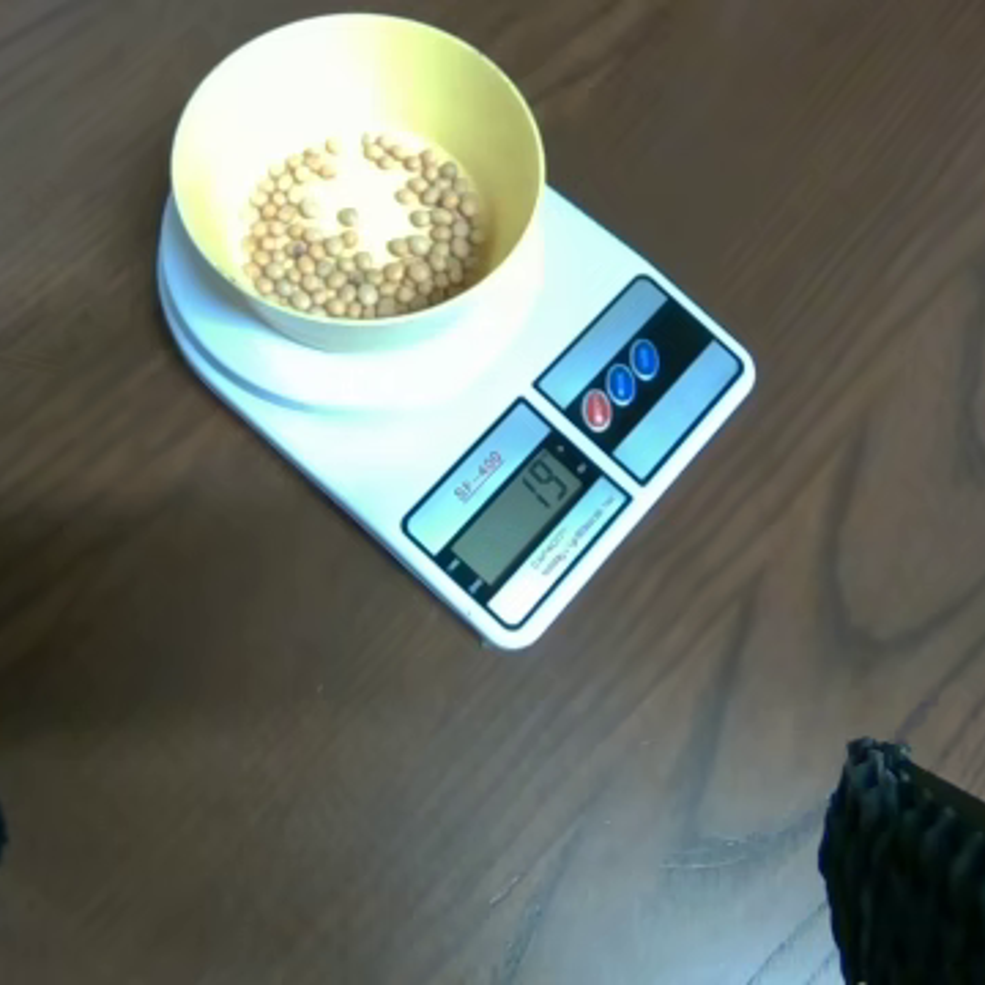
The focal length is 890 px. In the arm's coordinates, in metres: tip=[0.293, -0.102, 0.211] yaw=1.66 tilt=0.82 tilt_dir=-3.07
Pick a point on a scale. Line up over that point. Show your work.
Scale: pixel (496, 439)
Spot straight below the gripper: (401, 821)
Offset right in the picture ≈ 0.032 m
Offset up in the picture ≈ 0.130 m
Picture right, in the arm's axes = (cos(yaw), sin(yaw)) = (cos(1.66), sin(1.66)) = (-0.089, 0.996)
Picture up, in the arm's axes = (-sin(yaw), cos(yaw)) = (-0.996, -0.089)
Move = offset right × picture right + offset up × picture up = 0.032 × (-0.089, 0.996) + 0.130 × (-0.996, -0.089) = (-0.132, 0.020) m
Target = tip + move = (0.293, -0.102) + (-0.132, 0.020) = (0.161, -0.082) m
Length of the move = √((-0.132)² + 0.020²) = 0.134 m
Already lined up (within 0.02 m)? 0.134 ≥ 0.02, so no
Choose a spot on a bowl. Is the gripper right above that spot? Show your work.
Bowl: pixel (343, 77)
Spot straight below the gripper: (401, 821)
Offset right in the picture ≈ -0.025 m
Offset up in the picture ≈ 0.249 m
Picture right, in the arm's axes = (cos(yaw), sin(yaw)) = (cos(1.66), sin(1.66)) = (-0.089, 0.996)
Picture up, in the arm's axes = (-sin(yaw), cos(yaw)) = (-0.996, -0.089)
Move = offset right × picture right + offset up × picture up = -0.025 × (-0.089, 0.996) + 0.249 × (-0.996, -0.089) = (-0.246, -0.047) m
Target = tip + move = (0.293, -0.102) + (-0.246, -0.047) = (0.047, -0.149) m
Length of the move = √((-0.246)² + (-0.047)²) = 0.250 m
Lined up (within 0.02 m)? 0.250 ≥ 0.02, so no
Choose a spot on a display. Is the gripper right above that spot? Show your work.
Display: pixel (543, 488)
Spot straight below the gripper: (401, 821)
Offset right in the picture ≈ 0.048 m
Offset up in the picture ≈ 0.113 m
Picture right, in the arm's axes = (cos(yaw), sin(yaw)) = (cos(1.66), sin(1.66)) = (-0.089, 0.996)
Picture up, in the arm's axes = (-sin(yaw), cos(yaw)) = (-0.996, -0.089)
Move = offset right × picture right + offset up × picture up = 0.048 × (-0.089, 0.996) + 0.113 × (-0.996, -0.089) = (-0.117, 0.038) m
Target = tip + move = (0.293, -0.102) + (-0.117, 0.038) = (0.176, -0.064) m
Length of the move = √((-0.117)² + 0.038²) = 0.123 m
Lined up (within 0.02 m)? 0.123 ≥ 0.02, so no
